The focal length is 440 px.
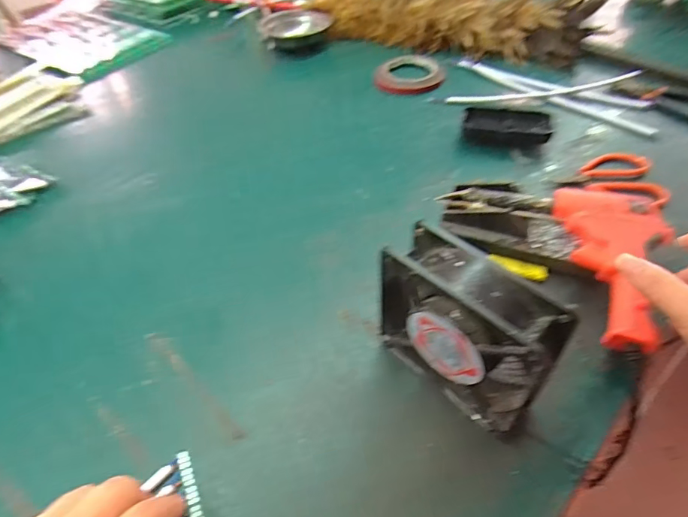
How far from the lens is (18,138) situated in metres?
0.634

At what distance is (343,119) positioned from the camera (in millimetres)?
628

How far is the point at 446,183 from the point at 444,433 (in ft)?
0.949

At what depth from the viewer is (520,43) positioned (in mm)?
715

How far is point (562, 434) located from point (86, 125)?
726 mm

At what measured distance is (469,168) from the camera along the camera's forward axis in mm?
531

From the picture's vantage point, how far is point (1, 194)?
0.532 m

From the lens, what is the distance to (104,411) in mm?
346

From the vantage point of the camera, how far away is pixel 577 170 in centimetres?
51.4

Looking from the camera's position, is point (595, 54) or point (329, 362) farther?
point (595, 54)

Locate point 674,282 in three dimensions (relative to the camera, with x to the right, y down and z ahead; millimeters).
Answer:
(232, 17, 309)

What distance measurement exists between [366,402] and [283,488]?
0.085 meters

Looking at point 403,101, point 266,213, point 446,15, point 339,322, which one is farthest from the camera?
point 446,15

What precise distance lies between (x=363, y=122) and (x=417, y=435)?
0.431 m

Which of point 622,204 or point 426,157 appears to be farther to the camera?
point 426,157

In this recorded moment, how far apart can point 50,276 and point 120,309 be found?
4.08 inches

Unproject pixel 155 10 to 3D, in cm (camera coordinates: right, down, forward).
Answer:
(-39.9, -52.7, 93.6)

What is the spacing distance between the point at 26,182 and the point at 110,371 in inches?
13.00

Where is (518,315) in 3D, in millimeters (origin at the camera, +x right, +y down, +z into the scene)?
(103, 34, 262)

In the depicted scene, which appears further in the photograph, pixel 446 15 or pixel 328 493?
pixel 446 15

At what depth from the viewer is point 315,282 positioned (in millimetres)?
424

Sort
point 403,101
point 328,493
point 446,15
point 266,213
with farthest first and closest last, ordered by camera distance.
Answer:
point 446,15
point 403,101
point 266,213
point 328,493

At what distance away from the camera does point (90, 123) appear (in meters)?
0.671
